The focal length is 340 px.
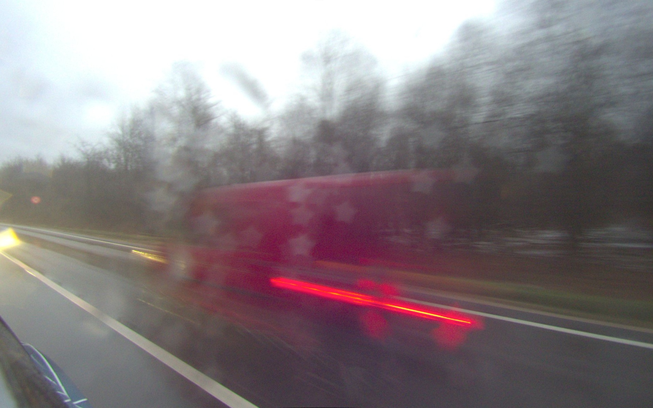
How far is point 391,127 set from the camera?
7.80ft

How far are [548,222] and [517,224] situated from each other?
0.15 metres

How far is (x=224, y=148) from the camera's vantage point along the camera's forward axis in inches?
1226

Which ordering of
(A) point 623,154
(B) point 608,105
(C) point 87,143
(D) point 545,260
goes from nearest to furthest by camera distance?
(D) point 545,260, (B) point 608,105, (A) point 623,154, (C) point 87,143

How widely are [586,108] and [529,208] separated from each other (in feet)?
32.4

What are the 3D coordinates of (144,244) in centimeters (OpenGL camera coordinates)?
(-783, -180, -1500)

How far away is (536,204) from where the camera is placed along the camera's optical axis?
1887 mm

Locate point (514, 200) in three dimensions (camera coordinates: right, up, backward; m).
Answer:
(1.12, 0.01, -1.97)

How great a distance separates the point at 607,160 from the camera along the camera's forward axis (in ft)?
34.2

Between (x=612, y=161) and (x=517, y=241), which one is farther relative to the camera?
(x=612, y=161)

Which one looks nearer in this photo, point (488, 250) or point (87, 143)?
point (488, 250)

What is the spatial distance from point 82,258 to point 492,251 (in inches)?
478

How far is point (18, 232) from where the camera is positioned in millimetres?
35590

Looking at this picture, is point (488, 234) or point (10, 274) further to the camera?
point (10, 274)

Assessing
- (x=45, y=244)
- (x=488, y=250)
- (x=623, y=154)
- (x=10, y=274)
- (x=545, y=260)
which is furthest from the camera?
(x=45, y=244)

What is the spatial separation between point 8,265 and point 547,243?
40.6 ft

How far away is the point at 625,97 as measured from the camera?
8.29m

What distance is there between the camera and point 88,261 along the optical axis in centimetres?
980

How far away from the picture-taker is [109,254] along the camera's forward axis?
11.3 m

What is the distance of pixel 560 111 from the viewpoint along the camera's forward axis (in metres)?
8.85

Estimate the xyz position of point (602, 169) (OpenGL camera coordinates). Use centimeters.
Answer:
(851, 99, -1027)

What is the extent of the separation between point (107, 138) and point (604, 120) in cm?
4953

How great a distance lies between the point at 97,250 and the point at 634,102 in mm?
16866
